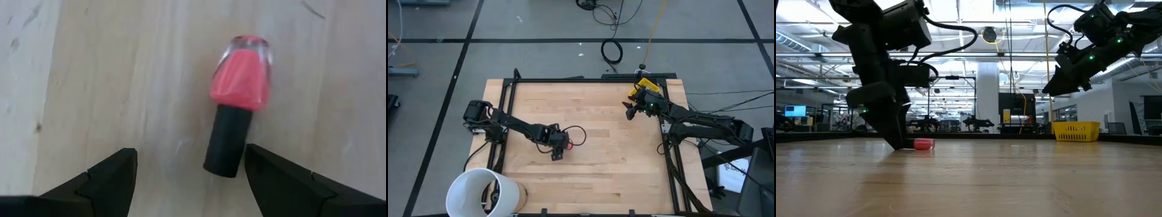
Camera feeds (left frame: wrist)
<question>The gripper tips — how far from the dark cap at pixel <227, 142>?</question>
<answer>0.8 in</answer>
